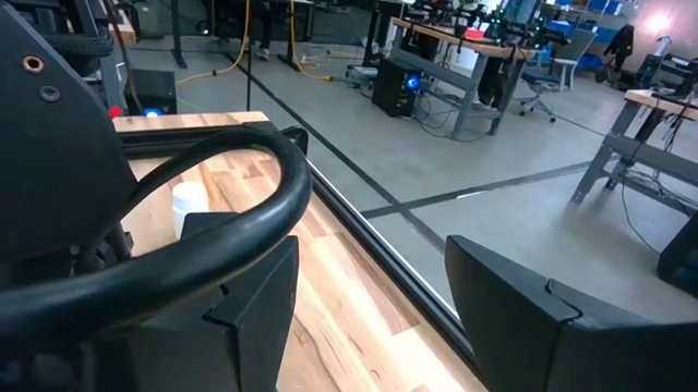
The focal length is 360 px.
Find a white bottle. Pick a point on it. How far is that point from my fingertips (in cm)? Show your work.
Where the fingertips would meet: at (381, 254), depth: about 10.9 cm
White bottle: at (190, 197), depth: about 40.4 cm
Ahead = object depth - fingertip depth = 40.4 - 10.9 = 29.5 cm
Right of the fingertips: about -19.0 cm
Down from the fingertips: about -1.5 cm
Total distance = sqrt(ahead^2 + right^2 + down^2) = sqrt(29.5^2 + (-19.0)^2 + (-1.5)^2) = 35.1 cm
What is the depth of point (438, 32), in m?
3.239
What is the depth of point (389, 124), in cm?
350.2
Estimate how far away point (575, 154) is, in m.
3.653
